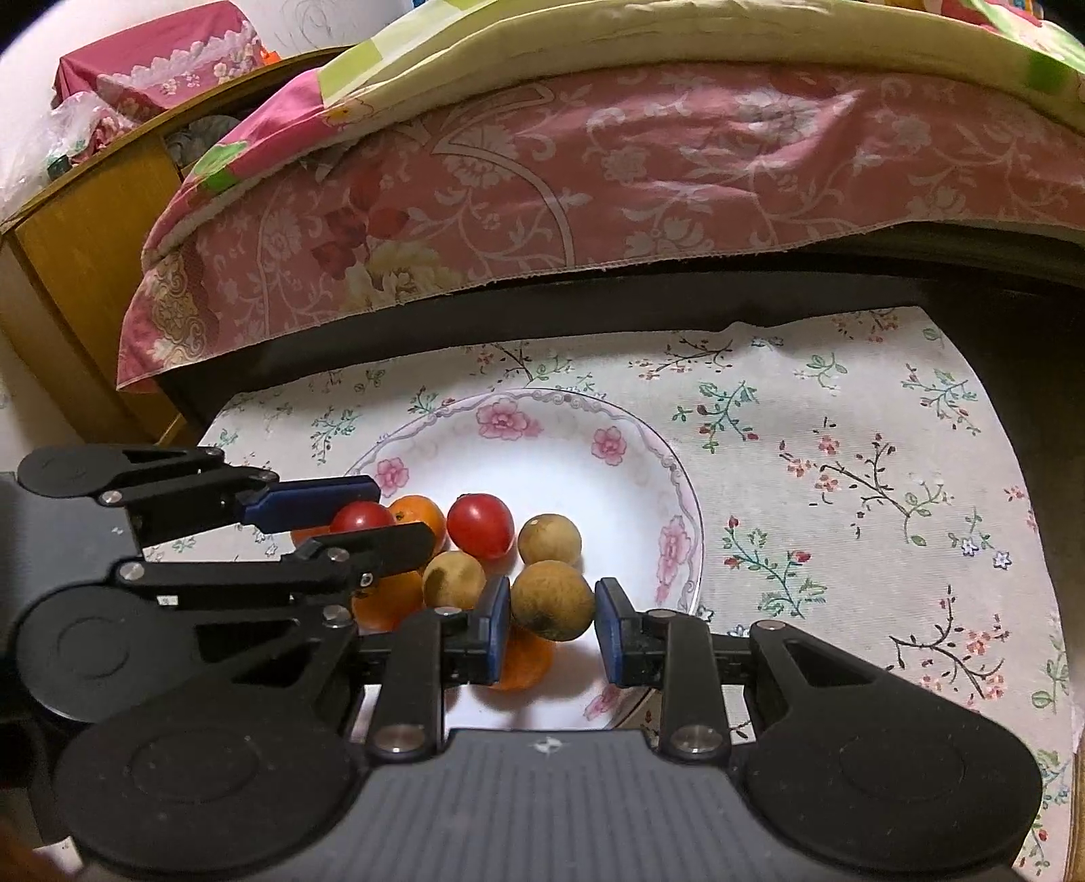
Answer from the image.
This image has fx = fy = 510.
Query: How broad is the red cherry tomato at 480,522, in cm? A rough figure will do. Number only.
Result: 3
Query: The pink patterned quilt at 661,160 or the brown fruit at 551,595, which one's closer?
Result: brown fruit
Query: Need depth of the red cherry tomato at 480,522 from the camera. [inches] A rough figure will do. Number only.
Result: 8
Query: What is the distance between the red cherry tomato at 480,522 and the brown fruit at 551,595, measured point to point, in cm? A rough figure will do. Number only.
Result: 8
